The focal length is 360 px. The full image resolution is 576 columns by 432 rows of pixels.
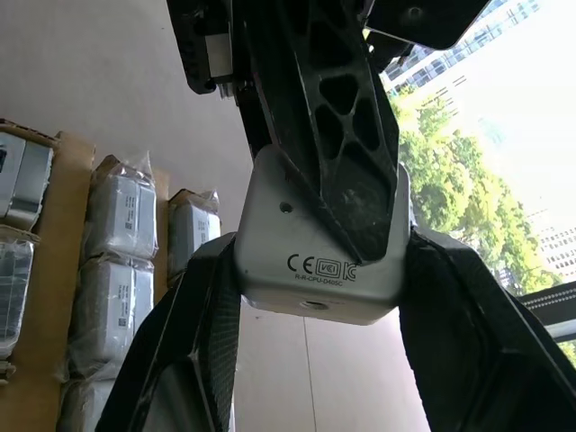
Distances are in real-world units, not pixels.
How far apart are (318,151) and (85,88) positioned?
233 mm

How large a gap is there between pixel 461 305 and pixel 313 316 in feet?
0.123

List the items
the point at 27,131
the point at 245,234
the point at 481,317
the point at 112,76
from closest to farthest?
the point at 481,317 → the point at 245,234 → the point at 27,131 → the point at 112,76

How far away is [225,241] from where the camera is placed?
8.8cm

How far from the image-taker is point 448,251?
0.241 feet

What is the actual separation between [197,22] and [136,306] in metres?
0.116

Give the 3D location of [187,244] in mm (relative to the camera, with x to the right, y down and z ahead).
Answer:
(-52, 16, 192)

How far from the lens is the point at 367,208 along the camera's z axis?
3.09 inches

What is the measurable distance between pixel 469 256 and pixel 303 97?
0.153 feet

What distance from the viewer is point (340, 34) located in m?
0.076

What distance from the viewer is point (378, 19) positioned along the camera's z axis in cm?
11.0

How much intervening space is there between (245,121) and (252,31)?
0.037 m

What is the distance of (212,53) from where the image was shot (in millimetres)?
101

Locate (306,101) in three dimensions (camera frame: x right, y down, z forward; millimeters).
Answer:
(5, -23, 73)

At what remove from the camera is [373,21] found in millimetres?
111

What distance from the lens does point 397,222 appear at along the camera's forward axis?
3.25 inches

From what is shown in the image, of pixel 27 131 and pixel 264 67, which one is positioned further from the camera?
pixel 27 131

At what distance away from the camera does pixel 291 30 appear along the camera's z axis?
0.250 ft

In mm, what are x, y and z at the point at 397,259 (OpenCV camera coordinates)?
(26, 10, 81)

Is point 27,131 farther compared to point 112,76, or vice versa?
point 112,76

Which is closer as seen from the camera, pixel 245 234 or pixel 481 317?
pixel 481 317

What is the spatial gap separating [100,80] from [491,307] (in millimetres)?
283

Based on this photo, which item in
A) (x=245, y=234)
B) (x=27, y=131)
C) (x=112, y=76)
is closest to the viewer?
(x=245, y=234)
